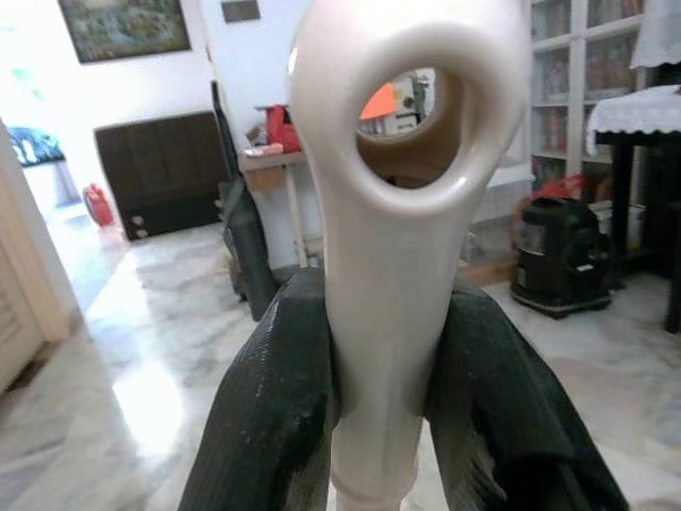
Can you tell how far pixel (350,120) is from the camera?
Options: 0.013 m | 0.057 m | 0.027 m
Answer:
0.057 m
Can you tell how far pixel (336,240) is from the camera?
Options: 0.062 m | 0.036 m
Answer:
0.062 m
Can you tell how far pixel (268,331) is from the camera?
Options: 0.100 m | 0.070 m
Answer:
0.070 m
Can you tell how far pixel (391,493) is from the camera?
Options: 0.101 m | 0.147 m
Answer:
0.101 m
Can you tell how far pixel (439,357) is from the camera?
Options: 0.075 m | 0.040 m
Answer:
0.075 m
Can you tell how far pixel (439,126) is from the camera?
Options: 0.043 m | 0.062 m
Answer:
0.062 m
